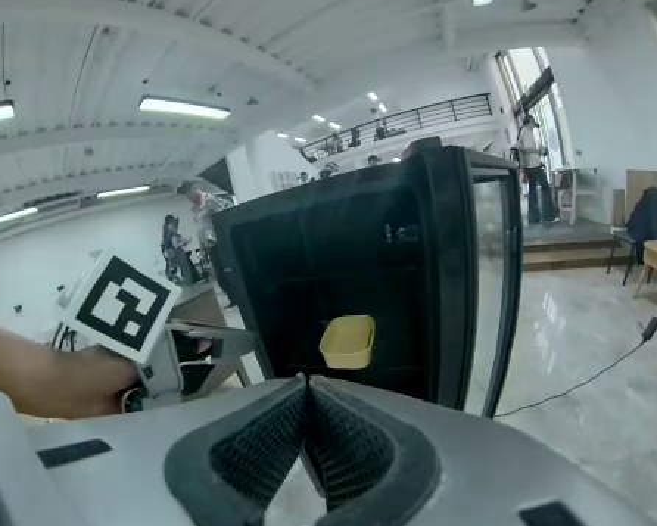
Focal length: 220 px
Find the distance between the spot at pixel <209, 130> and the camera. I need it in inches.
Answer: Somewhere near 125.2 in.
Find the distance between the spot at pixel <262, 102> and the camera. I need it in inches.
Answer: Somewhere near 112.6 in.
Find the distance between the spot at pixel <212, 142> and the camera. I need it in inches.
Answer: Somewhere near 142.1 in.
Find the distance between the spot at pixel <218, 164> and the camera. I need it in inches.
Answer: Somewhere near 167.0 in.
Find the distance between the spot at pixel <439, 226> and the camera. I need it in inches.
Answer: Somewhere near 9.9 in.
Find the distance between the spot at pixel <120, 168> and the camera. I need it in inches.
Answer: Somewhere near 116.1 in.
